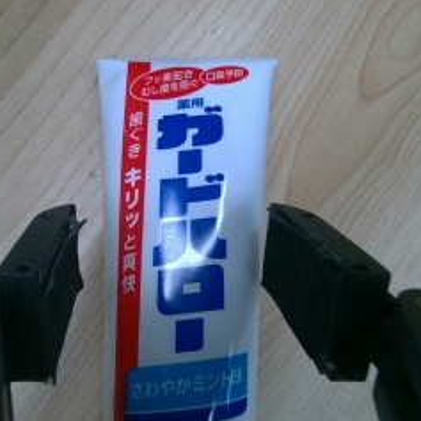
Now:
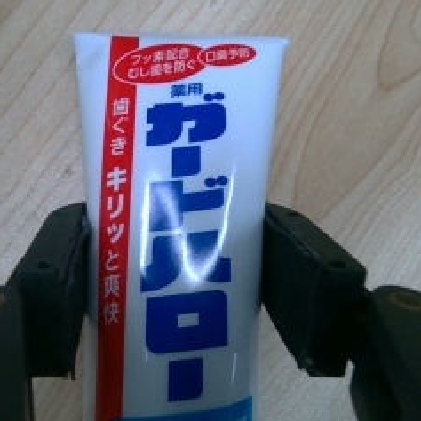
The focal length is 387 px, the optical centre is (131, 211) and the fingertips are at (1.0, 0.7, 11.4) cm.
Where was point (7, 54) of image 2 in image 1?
[42, 78]
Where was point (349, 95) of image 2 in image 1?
[334, 105]
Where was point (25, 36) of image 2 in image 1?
[57, 63]
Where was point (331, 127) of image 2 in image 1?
[319, 133]
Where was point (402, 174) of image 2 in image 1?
[384, 173]
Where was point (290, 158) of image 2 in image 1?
[283, 161]
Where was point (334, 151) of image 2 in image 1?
[323, 154]
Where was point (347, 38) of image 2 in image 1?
[331, 57]
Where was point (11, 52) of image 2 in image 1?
[45, 77]
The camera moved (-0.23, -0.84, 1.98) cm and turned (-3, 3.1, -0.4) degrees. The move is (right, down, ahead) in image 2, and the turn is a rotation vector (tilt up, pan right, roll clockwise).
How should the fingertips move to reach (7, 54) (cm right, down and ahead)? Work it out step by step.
Match in image 1: (42, 78)
Lens distortion: small
With the camera's turn undone = (42, 78) rotated by (3, -3.1, 0.4) degrees = (19, 52)
Parallax in x = 19 − 7 = 12 px
Pixels from centre = 19 − 131 = -112 px
Depth = (focal length × move right − pixels from centre × move ahead) / parallax = (387 × (-0.23) − (-112) × 1.98) / 12 = (-89.01 − (-221.76)) / 12 = 132.75 / 12 = 11.1 cm
Right of the camera = (x − centre x) × depth / focal length = (7 − 131) × 11.1 / 387 = -3.6 cm
Down from the camera = (y − centre y) × depth / focal length = (54 − 211) × 11.1 / 387 = -4.5 cm
Offset = (right, down, depth) − fingertips = (-3.6, -4.5, 11.1) − (1.0, 0.7, 11.4) = (-4.6, -5.2, -0.3) cm
Between the fingers? no
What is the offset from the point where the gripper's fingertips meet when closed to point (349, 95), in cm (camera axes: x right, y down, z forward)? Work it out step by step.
Match in image 1: (334, 105)
Lens distortion: small
With the camera's turn undone = (334, 105) rotated by (3, -3.1, 0.4) degrees = (312, 87)
Parallax in x = 312 − 349 = -37 px
Pixels from centre = 312 − 131 = 181 px
Depth = (focal length × move right − pixels from centre × move ahead) / parallax = (387 × (-0.23) − 181 × 1.98) / (-37) = (-89.01 − 358.38) / (-37) = -447.39 / (-37) = 12.1 cm
Right of the camera = (x − centre x) × depth / focal length = (349 − 131) × 12.1 / 387 = 6.8 cm
Down from the camera = (y − centre y) × depth / focal length = (95 − 211) × 12.1 / 387 = -3.6 cm
Offset = (right, down, depth) − fingertips = (6.8, -3.6, 12.1) − (1.0, 0.7, 11.4) = (5.8, -4.3, 0.7) cm
Between the fingers? no
